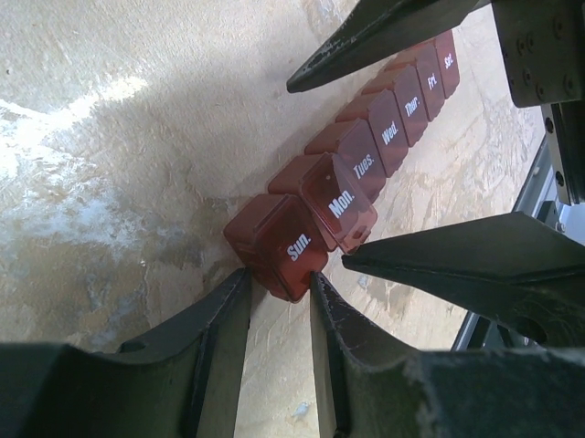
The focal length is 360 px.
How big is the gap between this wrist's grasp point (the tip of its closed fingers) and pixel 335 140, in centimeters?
6.6

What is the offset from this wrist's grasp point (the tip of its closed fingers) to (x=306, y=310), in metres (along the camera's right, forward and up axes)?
(0.012, 0.029, -0.020)

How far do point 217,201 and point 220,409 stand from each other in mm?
79

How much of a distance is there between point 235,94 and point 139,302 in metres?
0.091

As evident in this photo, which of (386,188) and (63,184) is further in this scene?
(386,188)

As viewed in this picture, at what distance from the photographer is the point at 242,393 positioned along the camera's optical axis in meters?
0.152

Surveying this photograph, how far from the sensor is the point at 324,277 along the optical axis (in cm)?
13.7

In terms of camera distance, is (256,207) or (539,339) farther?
(256,207)

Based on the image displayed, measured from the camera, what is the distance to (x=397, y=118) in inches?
7.30

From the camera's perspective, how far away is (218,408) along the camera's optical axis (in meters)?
0.086

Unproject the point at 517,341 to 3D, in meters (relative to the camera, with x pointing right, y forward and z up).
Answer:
(0.211, 0.339, -0.116)

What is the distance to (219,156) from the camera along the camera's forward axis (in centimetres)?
14.5

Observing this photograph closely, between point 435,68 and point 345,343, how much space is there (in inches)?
7.65

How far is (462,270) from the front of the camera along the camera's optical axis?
0.108m

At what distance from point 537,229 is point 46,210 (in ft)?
0.518

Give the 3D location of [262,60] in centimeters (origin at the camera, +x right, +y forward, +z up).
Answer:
(-1.6, 15.9, 7.2)

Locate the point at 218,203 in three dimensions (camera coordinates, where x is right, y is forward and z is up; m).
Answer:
(-0.033, 0.145, 0.007)

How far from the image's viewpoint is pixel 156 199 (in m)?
0.128

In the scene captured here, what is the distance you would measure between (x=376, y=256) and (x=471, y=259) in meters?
0.038

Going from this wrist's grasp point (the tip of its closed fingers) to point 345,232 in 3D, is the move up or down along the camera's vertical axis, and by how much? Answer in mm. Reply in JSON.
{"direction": "up", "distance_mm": 20}

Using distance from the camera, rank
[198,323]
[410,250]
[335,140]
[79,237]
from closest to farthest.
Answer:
[198,323]
[79,237]
[410,250]
[335,140]

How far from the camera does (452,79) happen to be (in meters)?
0.229

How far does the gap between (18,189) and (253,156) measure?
8.4 cm

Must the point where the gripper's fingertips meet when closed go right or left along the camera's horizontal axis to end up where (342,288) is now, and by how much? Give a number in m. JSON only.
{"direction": "right", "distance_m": 0.032}

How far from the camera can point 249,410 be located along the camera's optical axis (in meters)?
0.155

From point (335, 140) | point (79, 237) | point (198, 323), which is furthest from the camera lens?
point (335, 140)

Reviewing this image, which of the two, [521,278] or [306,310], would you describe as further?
[306,310]
